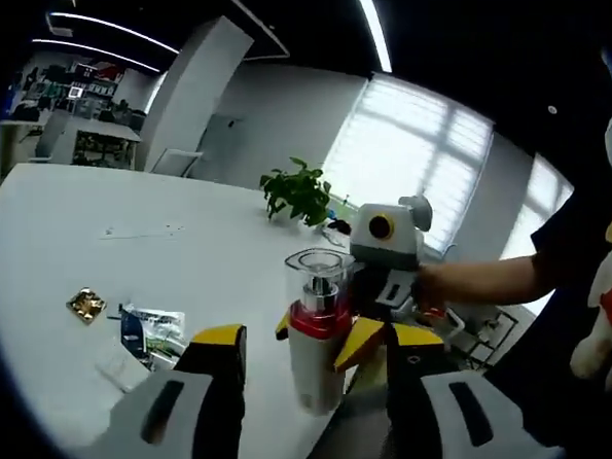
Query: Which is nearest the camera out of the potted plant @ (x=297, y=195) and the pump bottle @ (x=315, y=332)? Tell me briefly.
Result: The pump bottle, it seems.
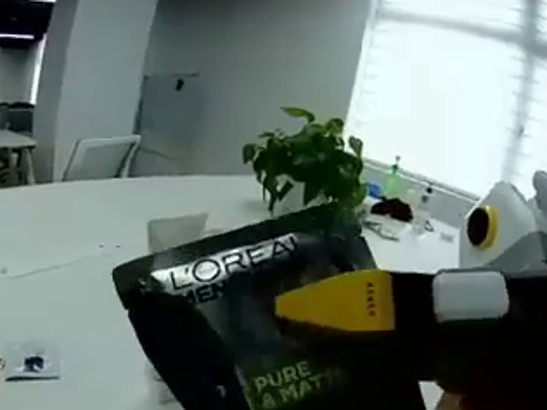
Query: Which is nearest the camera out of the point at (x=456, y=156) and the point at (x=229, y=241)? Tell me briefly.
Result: The point at (x=229, y=241), it seems.
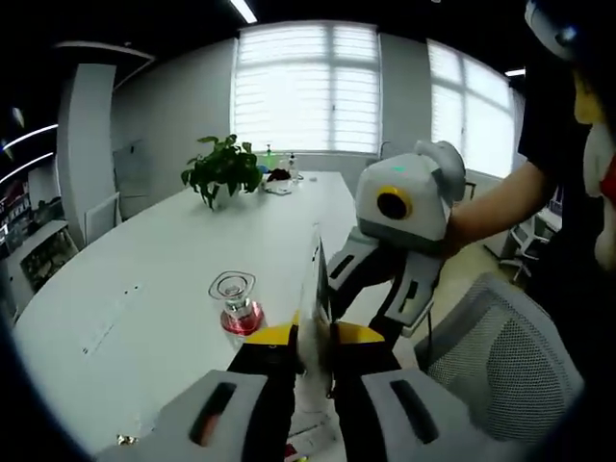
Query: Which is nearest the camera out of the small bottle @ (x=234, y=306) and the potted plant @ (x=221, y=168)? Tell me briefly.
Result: The small bottle, it seems.
